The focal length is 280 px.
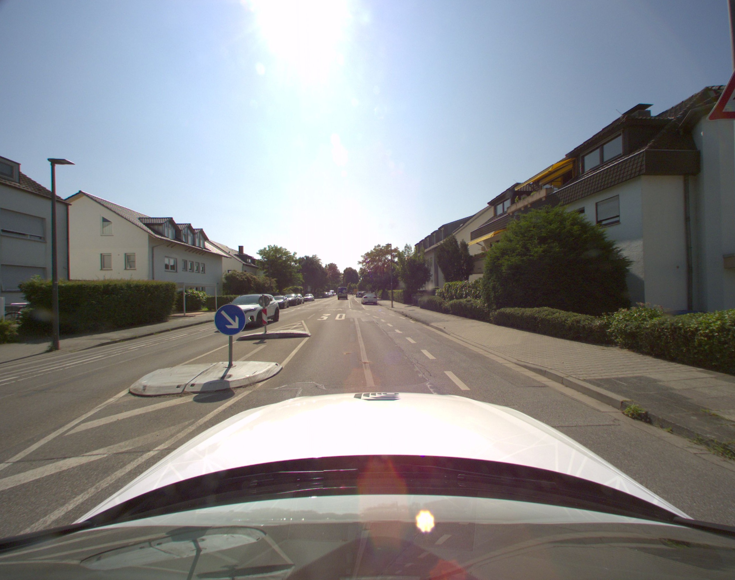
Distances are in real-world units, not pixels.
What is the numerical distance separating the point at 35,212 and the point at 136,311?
8.86 m

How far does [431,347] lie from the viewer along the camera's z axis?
772 centimetres

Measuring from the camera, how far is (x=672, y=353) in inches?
204

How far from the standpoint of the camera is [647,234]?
34.5ft

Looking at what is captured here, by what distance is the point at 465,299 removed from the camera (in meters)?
14.0

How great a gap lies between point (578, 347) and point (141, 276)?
31.3 m

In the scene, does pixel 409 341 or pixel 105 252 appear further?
pixel 105 252

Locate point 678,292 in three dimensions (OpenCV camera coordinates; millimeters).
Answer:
(11948, 147, 10731)

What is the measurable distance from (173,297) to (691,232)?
26.4 m

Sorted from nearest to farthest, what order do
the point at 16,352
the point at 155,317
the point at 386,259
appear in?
the point at 16,352 → the point at 155,317 → the point at 386,259

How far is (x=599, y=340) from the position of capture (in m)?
6.87

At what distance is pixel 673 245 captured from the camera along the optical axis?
10.7m

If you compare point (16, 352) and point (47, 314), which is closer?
point (16, 352)

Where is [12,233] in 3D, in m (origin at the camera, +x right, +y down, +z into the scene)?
(-19.30, -2.91, 14.73)

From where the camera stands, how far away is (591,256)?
9.55 meters

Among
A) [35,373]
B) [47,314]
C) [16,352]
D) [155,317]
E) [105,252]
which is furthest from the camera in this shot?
[105,252]

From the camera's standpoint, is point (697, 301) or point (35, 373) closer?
point (35, 373)

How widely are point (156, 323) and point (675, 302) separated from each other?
25.5 meters

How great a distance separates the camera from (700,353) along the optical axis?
15.6 feet

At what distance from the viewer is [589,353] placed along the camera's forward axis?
606 cm

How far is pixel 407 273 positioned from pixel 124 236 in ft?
88.8

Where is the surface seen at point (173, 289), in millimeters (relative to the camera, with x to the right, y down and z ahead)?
(-12853, 44, 17755)

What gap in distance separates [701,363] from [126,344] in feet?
53.9
